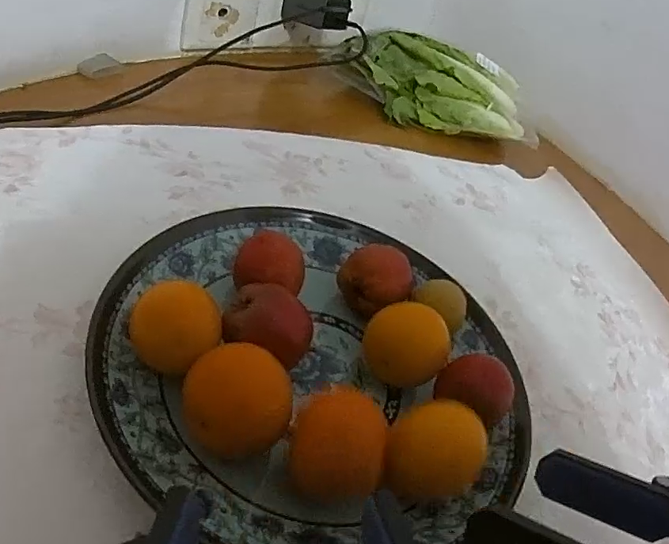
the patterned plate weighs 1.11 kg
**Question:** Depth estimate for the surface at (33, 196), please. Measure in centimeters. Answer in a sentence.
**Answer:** The range from the camera to the surface at (33, 196) is 22.9 centimetres.

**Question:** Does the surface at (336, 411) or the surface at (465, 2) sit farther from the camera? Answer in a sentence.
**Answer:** For the surface at (336, 411) versus the surface at (465, 2), the deeper object is the surface at (465, 2).

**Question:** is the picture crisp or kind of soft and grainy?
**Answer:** it's a bit soft and grainy, with fine detail smeared.

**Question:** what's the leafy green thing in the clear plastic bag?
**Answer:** a head of lettuce

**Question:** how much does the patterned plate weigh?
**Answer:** 1.11 kg

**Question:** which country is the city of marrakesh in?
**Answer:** morocco

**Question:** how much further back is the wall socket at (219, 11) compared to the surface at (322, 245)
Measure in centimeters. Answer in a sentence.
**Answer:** The difference in camera distance, the wall socket at (219, 11) minus the surface at (322, 245), is 21.2 centimetres.

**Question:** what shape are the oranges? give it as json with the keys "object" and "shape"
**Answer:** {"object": "oranges", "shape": "round"}

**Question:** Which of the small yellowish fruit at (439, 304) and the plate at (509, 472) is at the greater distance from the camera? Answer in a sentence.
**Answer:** Of the small yellowish fruit at (439, 304) and the plate at (509, 472), the one sitting further away is the small yellowish fruit.

